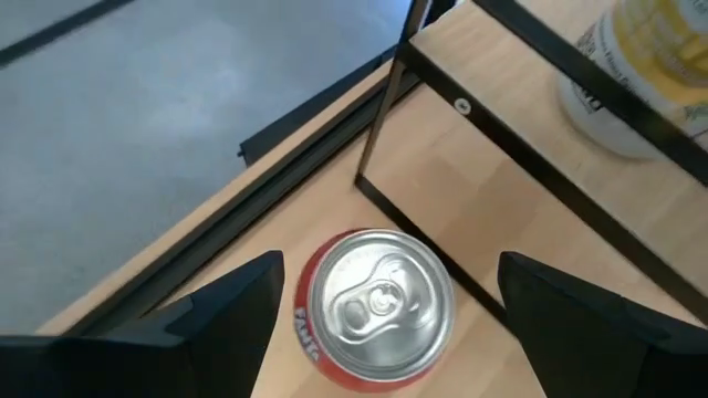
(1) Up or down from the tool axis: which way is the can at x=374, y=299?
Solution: Down
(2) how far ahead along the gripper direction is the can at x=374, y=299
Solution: 1.2 centimetres
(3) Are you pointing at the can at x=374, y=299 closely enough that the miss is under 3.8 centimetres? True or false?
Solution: True
